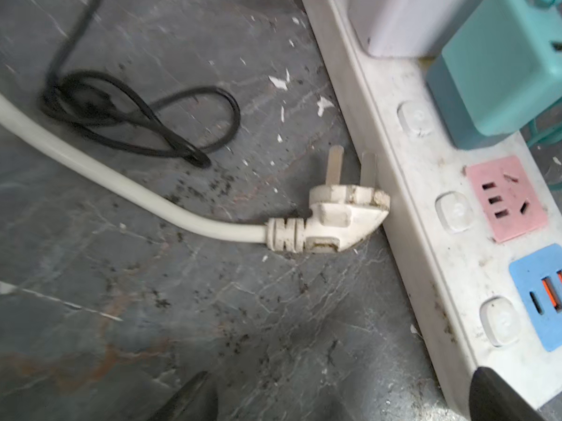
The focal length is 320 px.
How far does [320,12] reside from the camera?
161mm

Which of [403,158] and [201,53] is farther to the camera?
[201,53]

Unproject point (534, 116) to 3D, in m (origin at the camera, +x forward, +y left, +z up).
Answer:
(0.106, -0.099, 0.035)

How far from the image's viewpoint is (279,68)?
0.17 meters

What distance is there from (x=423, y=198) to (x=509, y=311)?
0.172ft

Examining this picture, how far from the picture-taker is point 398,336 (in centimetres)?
12.9

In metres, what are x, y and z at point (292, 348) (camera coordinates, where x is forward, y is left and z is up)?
(0.124, -0.005, -0.051)

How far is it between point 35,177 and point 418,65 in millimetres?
162

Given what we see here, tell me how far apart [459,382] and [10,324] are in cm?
15.4

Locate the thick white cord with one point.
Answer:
[196,224]

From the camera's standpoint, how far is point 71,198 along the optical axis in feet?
0.44

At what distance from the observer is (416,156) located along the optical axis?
0.12m

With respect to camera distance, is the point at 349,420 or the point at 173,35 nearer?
the point at 349,420

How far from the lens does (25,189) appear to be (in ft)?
0.44

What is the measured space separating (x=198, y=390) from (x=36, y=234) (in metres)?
0.08

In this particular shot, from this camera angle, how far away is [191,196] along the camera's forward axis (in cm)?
14.0

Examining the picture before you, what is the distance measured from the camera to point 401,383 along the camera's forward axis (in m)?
0.12

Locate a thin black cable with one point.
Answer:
(191, 156)

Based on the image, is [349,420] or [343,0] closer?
[349,420]
